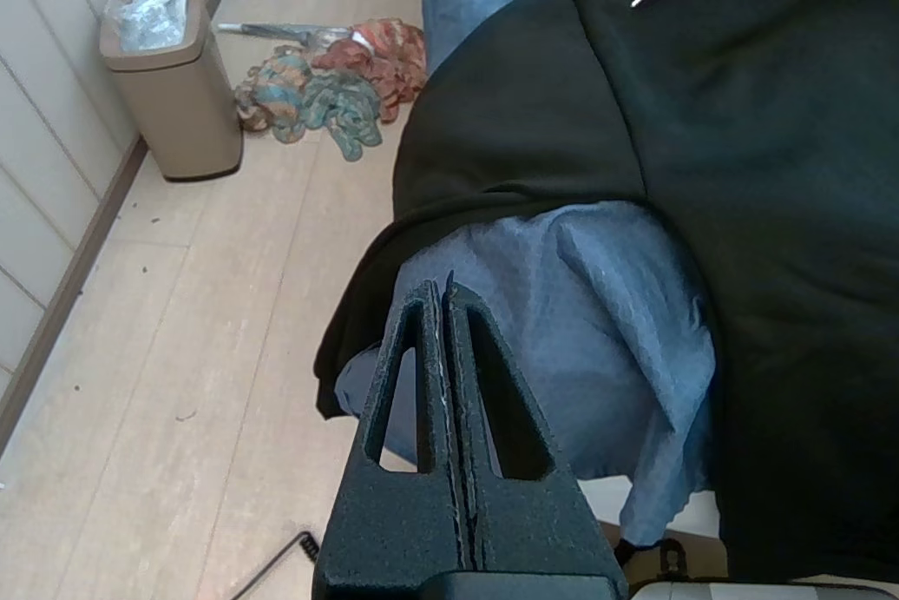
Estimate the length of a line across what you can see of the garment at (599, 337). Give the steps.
Real size ≈ 19.7 cm
Endpoints: (489, 224), (705, 445)
Apparent size = √((705 − 489)² + (445 − 224)²) = 309 px
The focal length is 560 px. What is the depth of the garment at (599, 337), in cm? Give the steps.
Depth = focal length × real size / apparent size = 560 × 19.7 / 309 = 35.7 cm
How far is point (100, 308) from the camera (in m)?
1.06
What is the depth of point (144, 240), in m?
1.15
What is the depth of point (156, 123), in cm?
109.8
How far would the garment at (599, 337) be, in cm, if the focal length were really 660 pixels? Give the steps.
Depth = focal length × real size / apparent size = 660 × 19.7 / 309 = 42.1 cm
